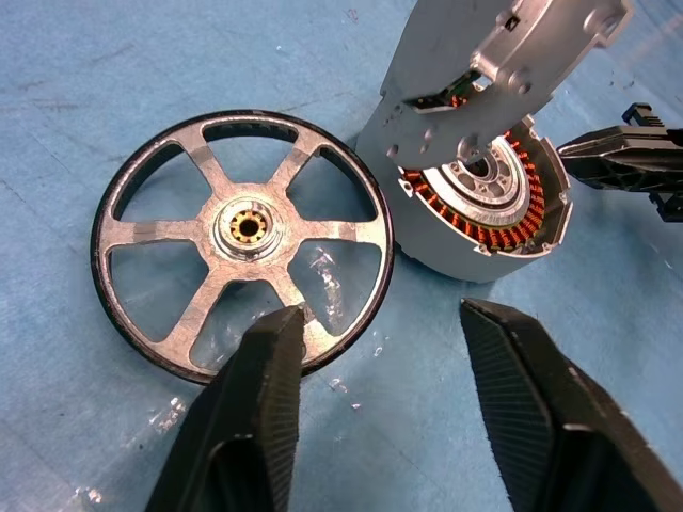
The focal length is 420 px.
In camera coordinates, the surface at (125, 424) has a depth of 4.2 inches.
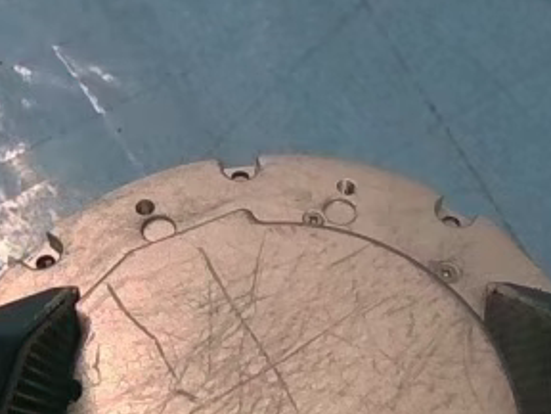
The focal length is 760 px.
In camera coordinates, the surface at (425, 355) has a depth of 3.8 inches.
